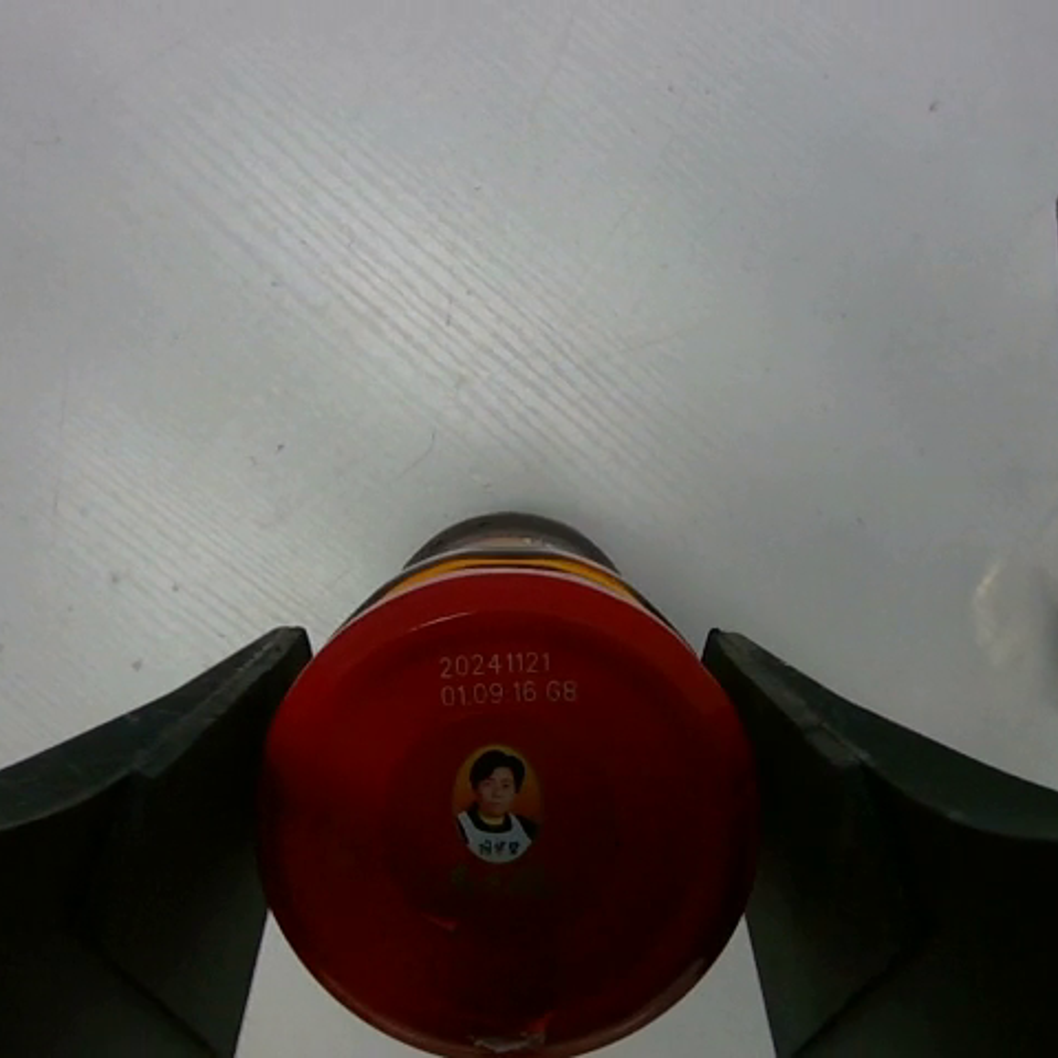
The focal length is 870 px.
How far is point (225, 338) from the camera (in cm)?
23.8
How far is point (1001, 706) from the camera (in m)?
0.243
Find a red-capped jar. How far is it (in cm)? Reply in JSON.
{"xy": [512, 810], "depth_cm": 10.7}
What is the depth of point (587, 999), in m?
0.108
